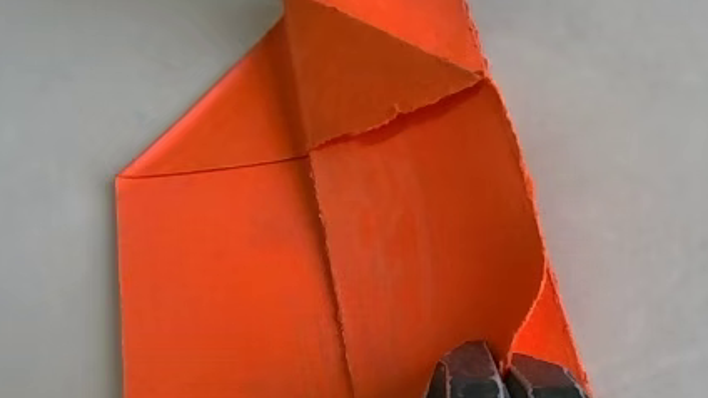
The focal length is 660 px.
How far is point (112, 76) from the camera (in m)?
0.129
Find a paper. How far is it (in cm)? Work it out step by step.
Location: (328, 228)
Edge pixels: (122, 325), (535, 211)
Span in the image = √((535 − 122)² + (325 − 211)²) = 428 px
Physical span ≈ 7.3 cm
Distance from the camera = focal length × physical span ÷ span in the image = 660 × 7.3 ÷ 428 = 11.3 cm
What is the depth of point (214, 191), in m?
0.121
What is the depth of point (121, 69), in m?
0.130
